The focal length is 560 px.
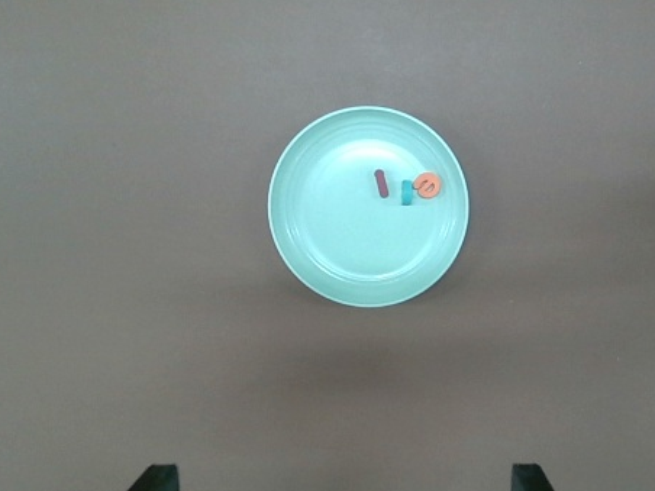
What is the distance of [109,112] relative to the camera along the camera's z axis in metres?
0.589

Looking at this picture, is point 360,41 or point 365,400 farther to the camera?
point 365,400

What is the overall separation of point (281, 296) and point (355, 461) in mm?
205

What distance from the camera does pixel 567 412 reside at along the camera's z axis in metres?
0.587

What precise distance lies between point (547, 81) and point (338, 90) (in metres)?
0.206

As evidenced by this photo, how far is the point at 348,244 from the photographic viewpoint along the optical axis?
1.894 feet

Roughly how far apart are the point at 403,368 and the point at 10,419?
1.457 feet

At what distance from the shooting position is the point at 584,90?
53.5 centimetres

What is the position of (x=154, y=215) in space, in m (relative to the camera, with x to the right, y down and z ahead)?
(-0.177, -0.031, 0.601)

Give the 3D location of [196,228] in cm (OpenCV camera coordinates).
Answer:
(-13.4, -1.7, 59.8)

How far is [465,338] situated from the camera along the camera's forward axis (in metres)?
0.586

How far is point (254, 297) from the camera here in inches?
23.75

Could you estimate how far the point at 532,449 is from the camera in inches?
23.51

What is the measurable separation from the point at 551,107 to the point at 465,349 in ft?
0.864

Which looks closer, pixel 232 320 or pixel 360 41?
pixel 360 41

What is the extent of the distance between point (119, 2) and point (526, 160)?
42.8 cm

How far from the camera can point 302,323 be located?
60.2cm

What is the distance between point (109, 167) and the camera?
0.598 m

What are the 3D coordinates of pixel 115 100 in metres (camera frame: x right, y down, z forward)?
(-0.210, -0.144, 0.586)

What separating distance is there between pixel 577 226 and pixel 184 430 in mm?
480

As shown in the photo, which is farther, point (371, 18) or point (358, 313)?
point (358, 313)
